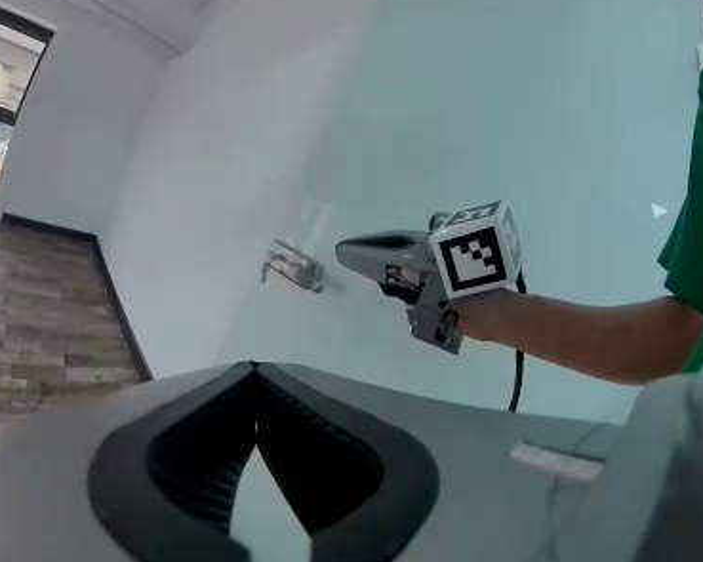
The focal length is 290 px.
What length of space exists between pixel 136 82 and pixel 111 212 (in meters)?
1.225

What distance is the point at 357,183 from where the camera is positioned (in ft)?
2.596

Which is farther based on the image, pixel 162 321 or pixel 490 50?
pixel 162 321

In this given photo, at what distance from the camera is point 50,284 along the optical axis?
1.226 meters

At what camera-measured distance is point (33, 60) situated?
92.3cm

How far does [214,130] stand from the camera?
122.4cm

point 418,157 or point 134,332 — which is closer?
point 418,157

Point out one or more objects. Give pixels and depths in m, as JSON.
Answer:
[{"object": "door", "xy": [505, 65], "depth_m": 0.616}]

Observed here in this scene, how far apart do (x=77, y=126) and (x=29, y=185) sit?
0.674 m

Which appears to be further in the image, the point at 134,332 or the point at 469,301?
the point at 134,332

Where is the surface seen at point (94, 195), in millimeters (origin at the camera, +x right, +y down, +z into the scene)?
(-2216, -690, 1765)

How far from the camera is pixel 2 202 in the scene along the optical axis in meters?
1.151

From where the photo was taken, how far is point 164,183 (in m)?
1.400

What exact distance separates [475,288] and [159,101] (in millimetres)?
2676

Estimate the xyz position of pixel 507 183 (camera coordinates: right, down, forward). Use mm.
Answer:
(354, -197, 617)

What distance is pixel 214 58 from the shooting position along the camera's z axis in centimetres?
136.9

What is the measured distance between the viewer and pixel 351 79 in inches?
32.80

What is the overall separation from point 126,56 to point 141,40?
20.3 centimetres
